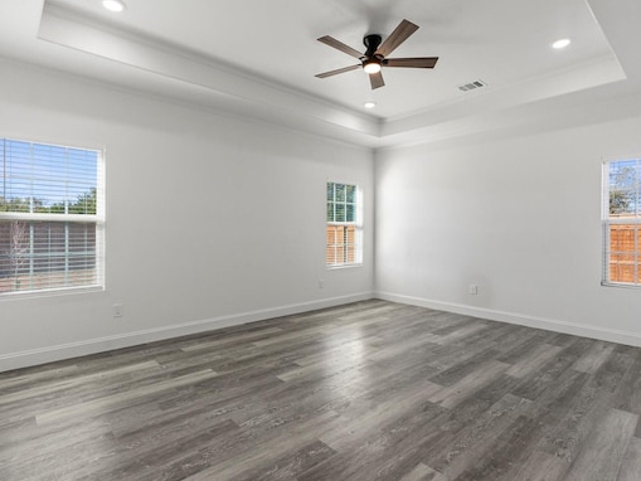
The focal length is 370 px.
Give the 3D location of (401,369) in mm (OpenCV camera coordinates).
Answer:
(726, 1158, 3349)

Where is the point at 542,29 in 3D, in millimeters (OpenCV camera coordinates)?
(1914, -1822, 3138)

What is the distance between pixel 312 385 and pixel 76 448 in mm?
1586

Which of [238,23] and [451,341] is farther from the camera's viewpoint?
[451,341]

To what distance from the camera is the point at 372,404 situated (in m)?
2.69

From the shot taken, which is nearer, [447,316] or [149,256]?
[149,256]

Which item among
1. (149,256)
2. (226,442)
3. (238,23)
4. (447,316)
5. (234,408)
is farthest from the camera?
(447,316)

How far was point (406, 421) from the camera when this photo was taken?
96.9 inches

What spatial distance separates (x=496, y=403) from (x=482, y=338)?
5.67 feet

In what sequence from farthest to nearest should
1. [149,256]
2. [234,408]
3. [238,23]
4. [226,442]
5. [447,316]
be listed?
[447,316] > [149,256] > [238,23] > [234,408] > [226,442]

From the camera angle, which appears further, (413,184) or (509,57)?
(413,184)

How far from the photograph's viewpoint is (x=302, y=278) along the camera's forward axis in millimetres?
5611

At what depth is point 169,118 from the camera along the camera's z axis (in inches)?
166

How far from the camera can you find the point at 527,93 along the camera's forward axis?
423cm

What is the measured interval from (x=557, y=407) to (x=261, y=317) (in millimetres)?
3490

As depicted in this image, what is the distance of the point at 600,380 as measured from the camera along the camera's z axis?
3106 mm

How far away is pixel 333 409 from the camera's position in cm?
262

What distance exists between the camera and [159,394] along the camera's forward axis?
286 centimetres

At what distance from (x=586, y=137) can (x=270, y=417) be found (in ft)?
15.1

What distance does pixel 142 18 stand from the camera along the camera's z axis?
3.06 m

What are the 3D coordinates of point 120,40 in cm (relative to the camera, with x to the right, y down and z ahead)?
(-180, -179, 330)

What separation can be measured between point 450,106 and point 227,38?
3.08 meters

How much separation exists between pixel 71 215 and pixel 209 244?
1.47 meters
